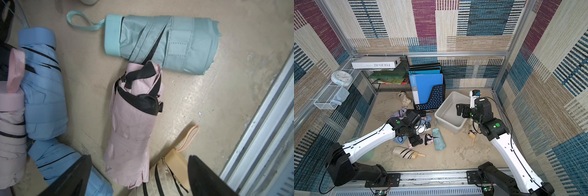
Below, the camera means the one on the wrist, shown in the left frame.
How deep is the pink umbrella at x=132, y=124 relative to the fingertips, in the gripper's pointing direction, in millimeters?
That'd be 48 mm.
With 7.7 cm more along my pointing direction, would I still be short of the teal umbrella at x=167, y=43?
Yes
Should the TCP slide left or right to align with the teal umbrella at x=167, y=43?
Pretty sure it's right.
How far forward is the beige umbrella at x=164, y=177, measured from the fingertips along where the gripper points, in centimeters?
4.4 cm more.
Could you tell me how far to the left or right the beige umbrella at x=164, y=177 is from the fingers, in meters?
Around 0.038 m to the right.
